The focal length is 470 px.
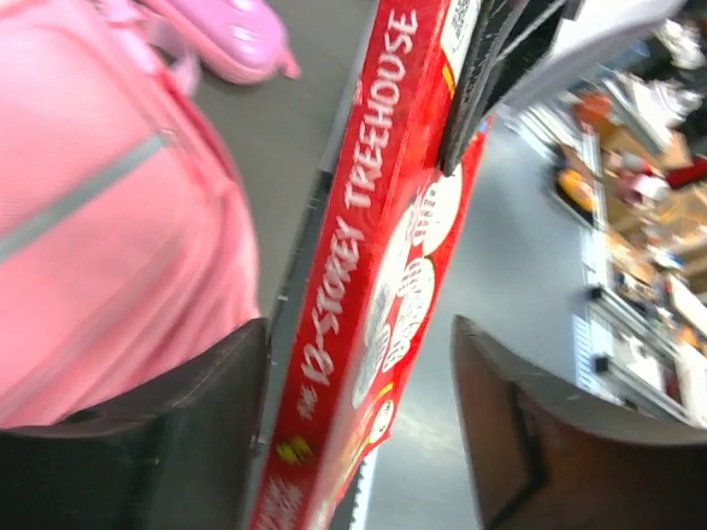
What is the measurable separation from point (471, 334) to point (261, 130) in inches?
14.84

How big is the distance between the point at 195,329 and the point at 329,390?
18.3 cm

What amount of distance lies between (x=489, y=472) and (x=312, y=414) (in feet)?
0.158

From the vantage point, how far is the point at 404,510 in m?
0.405

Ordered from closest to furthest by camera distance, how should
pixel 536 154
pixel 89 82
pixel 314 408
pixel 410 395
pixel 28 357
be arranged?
pixel 314 408
pixel 28 357
pixel 89 82
pixel 410 395
pixel 536 154

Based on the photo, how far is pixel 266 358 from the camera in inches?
5.90

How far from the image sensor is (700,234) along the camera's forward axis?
2816 millimetres

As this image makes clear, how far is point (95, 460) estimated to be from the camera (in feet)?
0.179

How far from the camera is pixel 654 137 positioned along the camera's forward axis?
123.3 cm

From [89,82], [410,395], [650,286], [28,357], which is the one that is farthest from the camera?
[650,286]

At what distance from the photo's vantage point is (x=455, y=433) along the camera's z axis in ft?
1.559

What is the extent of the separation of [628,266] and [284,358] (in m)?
2.964

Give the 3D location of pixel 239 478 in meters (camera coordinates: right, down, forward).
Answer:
(-0.028, 0.053, 0.116)

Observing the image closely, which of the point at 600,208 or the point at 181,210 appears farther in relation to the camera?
the point at 600,208

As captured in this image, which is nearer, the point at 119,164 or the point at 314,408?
the point at 314,408

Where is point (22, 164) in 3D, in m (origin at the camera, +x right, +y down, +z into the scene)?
(-0.170, -0.051, 0.239)

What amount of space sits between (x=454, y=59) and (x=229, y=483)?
123 millimetres

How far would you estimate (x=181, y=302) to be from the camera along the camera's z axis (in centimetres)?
28.9

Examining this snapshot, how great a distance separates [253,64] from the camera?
425mm

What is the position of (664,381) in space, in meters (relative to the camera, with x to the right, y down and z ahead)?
(0.545, 0.204, 0.812)

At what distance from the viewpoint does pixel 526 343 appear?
607 millimetres

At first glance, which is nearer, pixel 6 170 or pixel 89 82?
pixel 6 170

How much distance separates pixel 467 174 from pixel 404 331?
0.256ft
